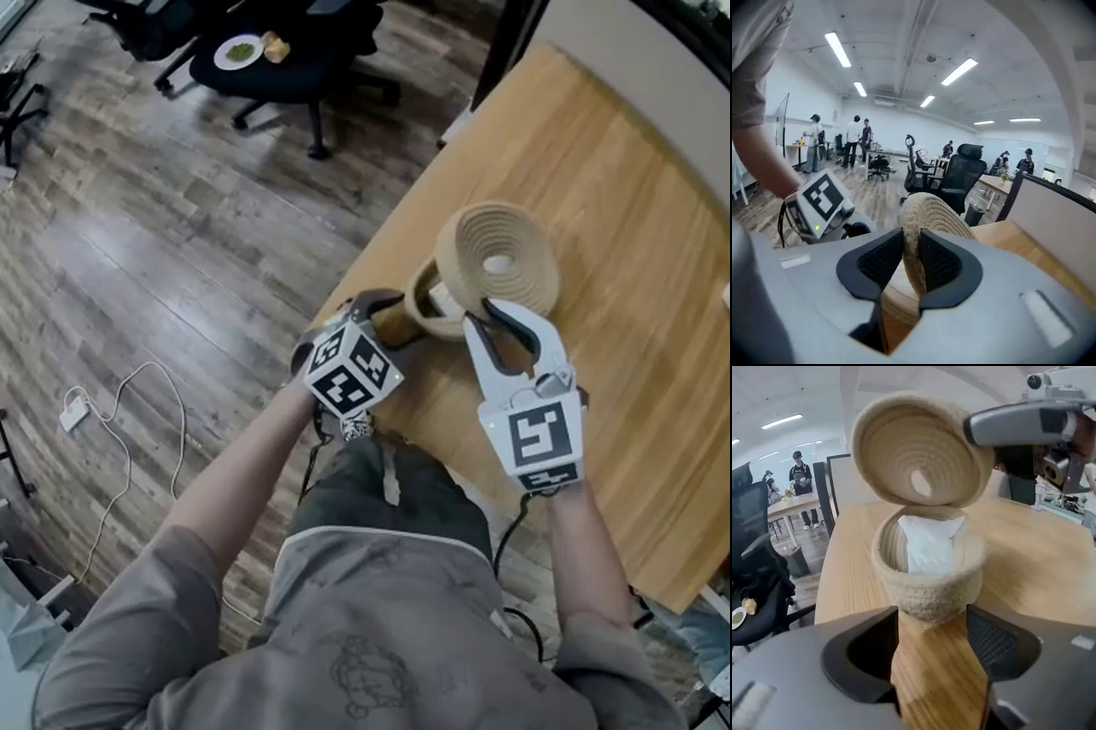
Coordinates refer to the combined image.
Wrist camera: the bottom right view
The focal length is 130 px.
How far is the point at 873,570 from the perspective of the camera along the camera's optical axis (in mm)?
210

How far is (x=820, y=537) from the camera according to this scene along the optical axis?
211.9 centimetres

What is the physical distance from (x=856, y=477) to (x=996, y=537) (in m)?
0.651

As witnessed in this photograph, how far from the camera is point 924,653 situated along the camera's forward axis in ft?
0.341

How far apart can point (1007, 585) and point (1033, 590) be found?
44 millimetres

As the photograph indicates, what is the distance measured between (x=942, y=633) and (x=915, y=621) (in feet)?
0.104

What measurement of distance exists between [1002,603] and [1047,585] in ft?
0.345

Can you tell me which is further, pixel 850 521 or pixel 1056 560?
pixel 850 521

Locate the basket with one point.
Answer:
(930,577)

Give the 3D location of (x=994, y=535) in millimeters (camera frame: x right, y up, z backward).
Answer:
(219, 36, -310)

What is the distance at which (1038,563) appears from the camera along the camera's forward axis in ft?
0.629

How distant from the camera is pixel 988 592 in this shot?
0.156 meters

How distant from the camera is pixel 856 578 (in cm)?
19.5

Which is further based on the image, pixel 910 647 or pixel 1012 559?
pixel 1012 559

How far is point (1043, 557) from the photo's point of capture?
207 millimetres

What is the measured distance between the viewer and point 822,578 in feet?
0.637

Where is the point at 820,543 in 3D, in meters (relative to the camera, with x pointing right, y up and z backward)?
(-1.541, 0.064, -1.937)
